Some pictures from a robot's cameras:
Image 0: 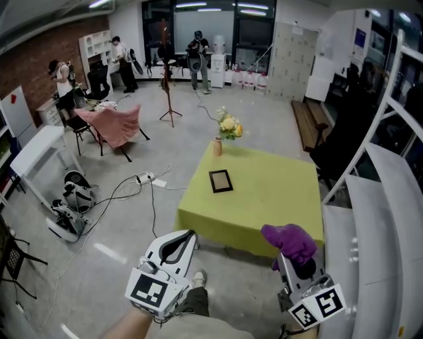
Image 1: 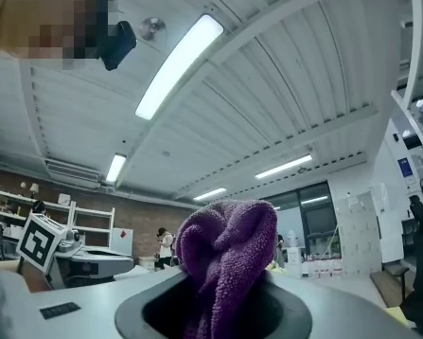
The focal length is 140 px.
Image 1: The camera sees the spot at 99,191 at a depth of 3.40 m.
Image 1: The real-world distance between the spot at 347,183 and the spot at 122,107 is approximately 5.00 m.
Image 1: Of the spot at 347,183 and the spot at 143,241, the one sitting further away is the spot at 143,241.
